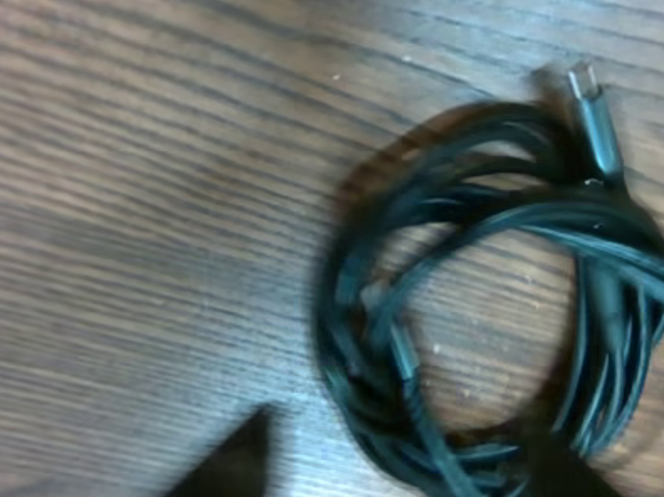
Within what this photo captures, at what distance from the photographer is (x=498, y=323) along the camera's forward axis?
6.56 inches

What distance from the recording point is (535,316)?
0.542 feet

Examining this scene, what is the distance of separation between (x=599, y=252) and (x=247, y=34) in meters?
0.112

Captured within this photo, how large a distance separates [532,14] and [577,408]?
4.79 inches

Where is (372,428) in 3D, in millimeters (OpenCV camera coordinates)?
(13, 56, 171)

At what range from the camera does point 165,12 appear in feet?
0.472

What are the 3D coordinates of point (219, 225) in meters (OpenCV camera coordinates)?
(-0.031, -0.007, 0.161)

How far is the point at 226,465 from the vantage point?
2.83 inches

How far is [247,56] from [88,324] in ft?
0.304

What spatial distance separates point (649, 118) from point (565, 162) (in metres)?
0.027

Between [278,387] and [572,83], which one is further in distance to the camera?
[278,387]

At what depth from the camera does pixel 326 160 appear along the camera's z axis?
6.04 inches

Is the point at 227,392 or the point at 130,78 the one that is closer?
the point at 130,78

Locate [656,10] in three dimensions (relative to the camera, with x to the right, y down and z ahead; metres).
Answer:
(0.087, -0.064, 0.135)

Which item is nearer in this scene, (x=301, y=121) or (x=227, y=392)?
(x=301, y=121)

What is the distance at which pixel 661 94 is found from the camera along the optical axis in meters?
0.142

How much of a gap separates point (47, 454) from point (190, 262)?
0.083 metres

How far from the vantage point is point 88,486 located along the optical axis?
0.630ft

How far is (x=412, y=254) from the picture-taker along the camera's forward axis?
0.522ft

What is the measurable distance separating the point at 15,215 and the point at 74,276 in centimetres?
2.2

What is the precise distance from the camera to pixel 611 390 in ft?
0.533
